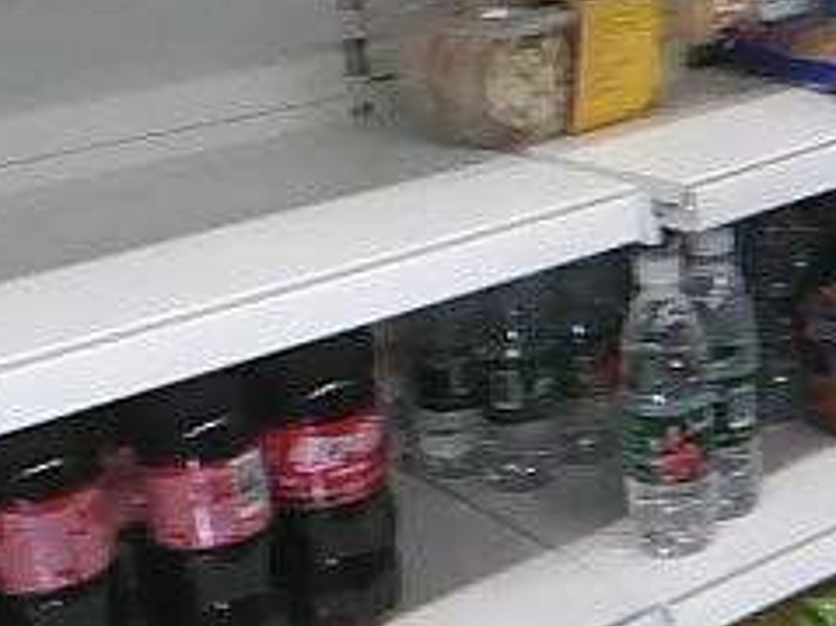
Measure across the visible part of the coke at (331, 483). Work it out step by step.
True span ≈ 6.9 cm
Edges: (275, 490), (383, 478)
Span in pixels = √((383 - 275)² + (490 - 478)²) = 109 px
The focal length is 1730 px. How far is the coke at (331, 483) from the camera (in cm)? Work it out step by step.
Distance from the camera = focal length · true span / span in pixels = 1730 · 6.9 / 109 = 109.5 cm
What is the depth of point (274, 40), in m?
1.245
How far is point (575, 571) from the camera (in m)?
1.241
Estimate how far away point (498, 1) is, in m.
1.172
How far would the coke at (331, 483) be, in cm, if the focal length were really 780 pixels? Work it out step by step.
Distance from the camera = focal length · true span / span in pixels = 780 · 6.9 / 109 = 49.4 cm
